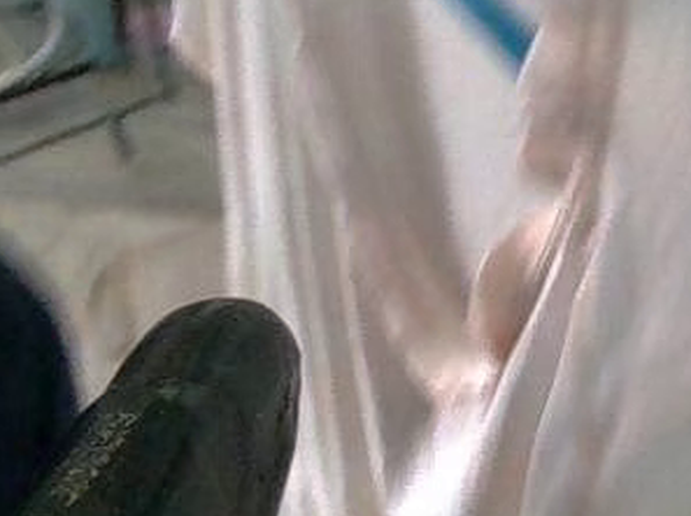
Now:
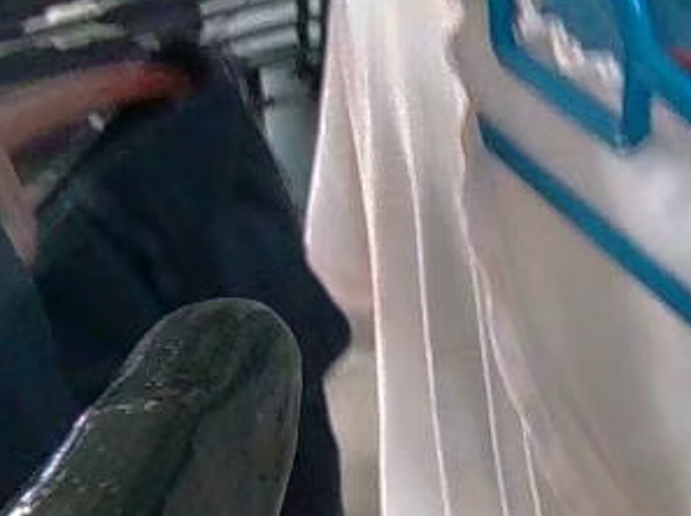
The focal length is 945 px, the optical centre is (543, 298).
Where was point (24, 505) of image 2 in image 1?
on the gripper
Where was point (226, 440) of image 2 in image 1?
on the gripper
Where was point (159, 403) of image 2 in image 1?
on the gripper
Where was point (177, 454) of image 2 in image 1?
on the gripper
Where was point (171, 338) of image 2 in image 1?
on the gripper
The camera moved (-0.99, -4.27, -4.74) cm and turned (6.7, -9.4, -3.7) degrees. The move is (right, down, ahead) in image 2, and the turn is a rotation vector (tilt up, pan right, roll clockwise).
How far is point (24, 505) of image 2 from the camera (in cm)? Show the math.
In image 1: it moves with the camera, so can't triangulate
Depth ~ 6.6 cm
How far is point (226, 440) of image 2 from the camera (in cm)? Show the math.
In image 1: it moves with the camera, so can't triangulate
Depth ~ 7.8 cm
